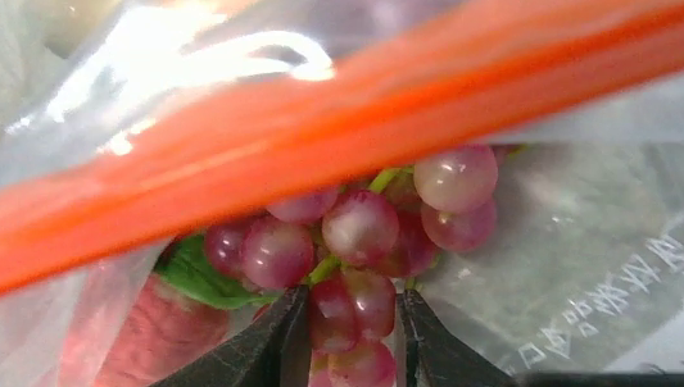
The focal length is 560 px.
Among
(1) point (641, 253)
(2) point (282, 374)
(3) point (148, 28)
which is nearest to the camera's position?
(2) point (282, 374)

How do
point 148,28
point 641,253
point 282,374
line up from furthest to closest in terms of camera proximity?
point 148,28 > point 641,253 > point 282,374

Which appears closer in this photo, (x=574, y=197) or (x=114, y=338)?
(x=574, y=197)

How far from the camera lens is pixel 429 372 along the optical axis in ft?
0.278

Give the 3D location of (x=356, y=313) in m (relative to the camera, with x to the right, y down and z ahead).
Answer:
(0.004, 0.030, 0.139)

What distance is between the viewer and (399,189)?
0.135 metres

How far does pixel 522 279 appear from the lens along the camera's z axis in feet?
0.473

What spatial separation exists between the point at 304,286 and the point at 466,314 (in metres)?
0.048

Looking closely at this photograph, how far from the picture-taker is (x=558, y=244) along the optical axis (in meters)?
0.138

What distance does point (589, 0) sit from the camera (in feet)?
0.374

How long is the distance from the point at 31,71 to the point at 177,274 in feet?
0.486

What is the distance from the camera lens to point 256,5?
145 millimetres

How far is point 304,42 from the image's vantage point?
138 mm

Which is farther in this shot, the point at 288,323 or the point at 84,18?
the point at 84,18

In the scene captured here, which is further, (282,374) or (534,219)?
(534,219)

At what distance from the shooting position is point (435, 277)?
158 mm

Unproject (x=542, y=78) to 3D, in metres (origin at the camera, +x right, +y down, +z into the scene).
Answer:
(0.039, -0.022, 0.108)

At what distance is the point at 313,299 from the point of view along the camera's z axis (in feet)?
0.458

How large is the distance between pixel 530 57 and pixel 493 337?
0.079 meters

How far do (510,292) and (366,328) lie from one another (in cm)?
4.0

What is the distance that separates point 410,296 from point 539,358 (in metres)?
0.043

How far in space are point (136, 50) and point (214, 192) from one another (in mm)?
53

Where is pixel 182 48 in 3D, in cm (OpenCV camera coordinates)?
(-4.1, -3.7, 14.9)
